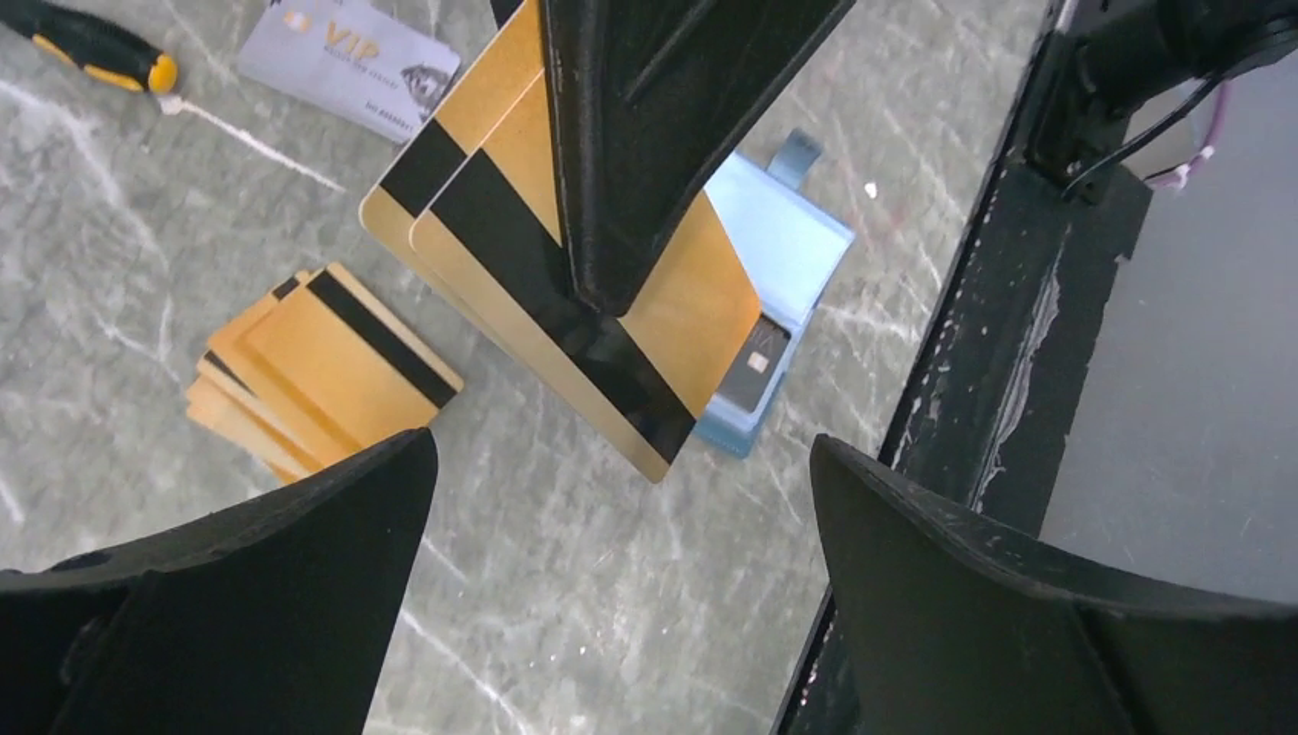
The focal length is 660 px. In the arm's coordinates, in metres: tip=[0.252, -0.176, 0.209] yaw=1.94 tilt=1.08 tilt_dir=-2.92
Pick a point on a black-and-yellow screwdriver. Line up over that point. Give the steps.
Black-and-yellow screwdriver: pixel (86, 45)
Spot straight below the gripper: (620, 449)
Gap right in the image ≈ -0.200 m
Gap up in the image ≈ 0.176 m
Image right, in the arm's axes = (cos(yaw), sin(yaw)) = (cos(1.94), sin(1.94)) = (-0.361, 0.933)
Image up, in the arm's axes = (-sin(yaw), cos(yaw)) = (-0.933, -0.361)
Move = gap right · image right + gap up · image up = -0.200 · (-0.361, 0.933) + 0.176 · (-0.933, -0.361) = (-0.092, -0.250) m
Goal = tip + move = (0.252, -0.176) + (-0.092, -0.250) = (0.160, -0.426) m
Distance to move = √((-0.092)² + (-0.250)²) = 0.266 m
Lined up before moving (within 0.02 m)? 0.266 ≥ 0.02, so no
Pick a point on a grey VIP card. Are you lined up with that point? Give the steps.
Grey VIP card: pixel (348, 62)
Spot straight below the gripper: (620, 449)
Gap right in the image ≈ -0.101 m
Gap up in the image ≈ 0.200 m
Image right, in the arm's axes = (cos(yaw), sin(yaw)) = (cos(1.94), sin(1.94)) = (-0.361, 0.933)
Image up, in the arm's axes = (-sin(yaw), cos(yaw)) = (-0.933, -0.361)
Move = gap right · image right + gap up · image up = -0.101 · (-0.361, 0.933) + 0.200 · (-0.933, -0.361) = (-0.150, -0.166) m
Goal = tip + move = (0.252, -0.176) + (-0.150, -0.166) = (0.102, -0.342) m
Distance to move = √((-0.150)² + (-0.166)²) = 0.224 m
Lined up (within 0.02 m)? 0.224 ≥ 0.02, so no
